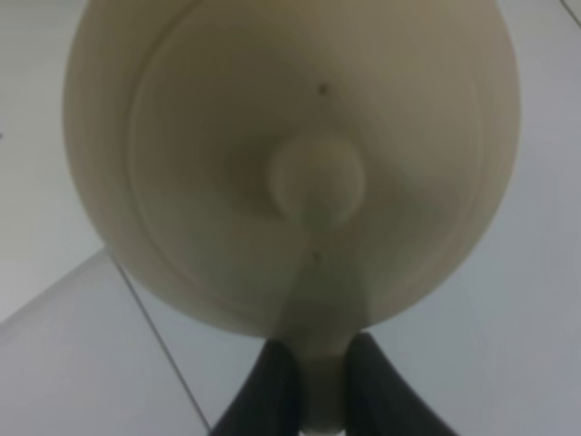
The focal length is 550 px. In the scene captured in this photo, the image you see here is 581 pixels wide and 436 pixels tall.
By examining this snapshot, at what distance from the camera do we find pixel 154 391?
0.44 meters

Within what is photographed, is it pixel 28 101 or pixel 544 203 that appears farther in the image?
pixel 544 203

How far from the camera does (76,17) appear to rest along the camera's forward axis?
0.19 metres

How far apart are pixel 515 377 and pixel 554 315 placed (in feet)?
0.17

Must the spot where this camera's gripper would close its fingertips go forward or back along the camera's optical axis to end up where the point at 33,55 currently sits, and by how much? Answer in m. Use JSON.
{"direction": "forward", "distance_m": 0.076}

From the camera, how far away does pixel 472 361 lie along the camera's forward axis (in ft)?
1.36

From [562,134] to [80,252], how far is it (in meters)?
0.37

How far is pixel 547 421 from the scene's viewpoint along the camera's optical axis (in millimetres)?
403

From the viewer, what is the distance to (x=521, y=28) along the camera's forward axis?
16.06 inches

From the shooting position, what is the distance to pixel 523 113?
0.41 m

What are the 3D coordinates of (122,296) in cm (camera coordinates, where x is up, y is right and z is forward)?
(-6.4, -14.0, 45.6)

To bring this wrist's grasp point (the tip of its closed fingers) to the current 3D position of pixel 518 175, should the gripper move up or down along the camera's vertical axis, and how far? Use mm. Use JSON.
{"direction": "up", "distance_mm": 62}

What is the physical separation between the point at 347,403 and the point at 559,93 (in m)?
0.37

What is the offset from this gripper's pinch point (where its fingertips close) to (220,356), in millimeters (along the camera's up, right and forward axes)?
(-79, -60, 319)

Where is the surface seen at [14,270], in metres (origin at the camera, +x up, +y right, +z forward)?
(-0.036, -0.195, 0.393)

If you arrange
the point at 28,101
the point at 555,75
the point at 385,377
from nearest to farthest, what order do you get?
the point at 385,377, the point at 28,101, the point at 555,75

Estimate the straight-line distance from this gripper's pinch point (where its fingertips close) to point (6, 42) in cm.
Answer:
14.5

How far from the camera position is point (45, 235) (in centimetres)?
36.6

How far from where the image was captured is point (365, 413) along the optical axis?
0.09 m

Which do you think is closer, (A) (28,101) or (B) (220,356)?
(A) (28,101)

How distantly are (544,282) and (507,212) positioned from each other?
5.7 centimetres

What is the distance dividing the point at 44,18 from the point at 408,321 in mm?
338

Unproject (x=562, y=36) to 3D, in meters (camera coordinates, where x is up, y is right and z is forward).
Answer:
(0.130, 0.193, 0.400)

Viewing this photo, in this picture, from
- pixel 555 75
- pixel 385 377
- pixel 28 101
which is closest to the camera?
pixel 385 377

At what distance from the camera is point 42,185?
0.970ft

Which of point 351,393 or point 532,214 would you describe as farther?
point 532,214

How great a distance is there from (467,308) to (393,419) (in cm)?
35.7
